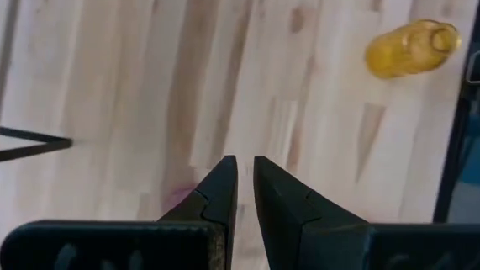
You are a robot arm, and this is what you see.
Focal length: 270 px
1. Give the sideways, vertical and forward/back distances from the fingertips to the yellow vase seen at (410, 50). Measure in m.
0.199 meters to the right, 0.026 meters up and 0.214 meters forward to reach the yellow vase seen at (410, 50).
